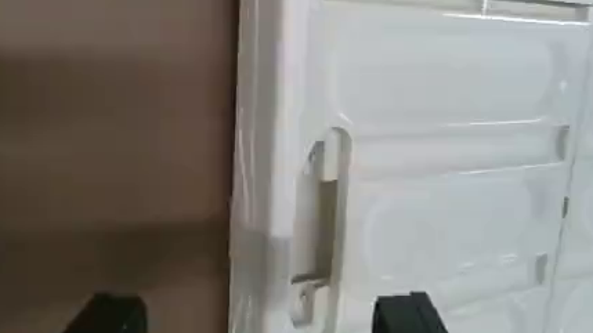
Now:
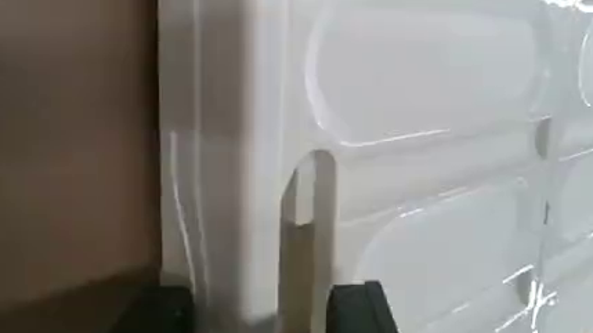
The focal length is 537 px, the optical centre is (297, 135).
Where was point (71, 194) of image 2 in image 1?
[178, 145]
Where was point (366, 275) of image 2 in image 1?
[378, 226]
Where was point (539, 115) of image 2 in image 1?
[555, 121]
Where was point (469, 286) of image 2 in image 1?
[478, 256]
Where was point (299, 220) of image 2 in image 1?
[326, 177]
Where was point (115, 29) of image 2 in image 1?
[211, 44]
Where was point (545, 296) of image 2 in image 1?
[566, 281]
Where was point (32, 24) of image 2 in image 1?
[162, 40]
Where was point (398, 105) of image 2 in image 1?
[406, 103]
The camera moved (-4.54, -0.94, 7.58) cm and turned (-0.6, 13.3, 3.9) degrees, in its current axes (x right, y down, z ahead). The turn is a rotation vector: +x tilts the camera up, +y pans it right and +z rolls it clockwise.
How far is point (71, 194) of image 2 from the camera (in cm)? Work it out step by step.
Same point in image 1: (178, 145)
Lens distortion: small
Corrected for the turn = (178, 145) rotated by (0.6, -13.3, -3.9) degrees = (38, 153)
Shift in y = 153 - 194 = -41 px
Pixels from centre = 153 - 135 = 18 px
Depth = (focal length · move down - pixels from centre · move ahead) / shift = (537 · (-0.94) - 18 · 7.58) / (-41) = (-504.78 - 136.44) / (-41) = -641.22 / (-41) = 15.6 cm
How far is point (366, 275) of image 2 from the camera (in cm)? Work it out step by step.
Same point in image 1: (378, 226)
Lens distortion: small
Corrected for the turn = (378, 226) rotated by (0.6, -13.3, -3.9) degrees = (258, 218)
Shift in x = 258 - 366 = -108 px
Pixels from centre = 258 - 297 = -39 px
Depth = (focal length · move right - pixels from centre · move ahead) / shift = (537 · (-4.54) - (-39) · 7.58) / (-108) = (-2437.98 - (-295.62)) / (-108) = -2142.36 / (-108) = 19.8 cm
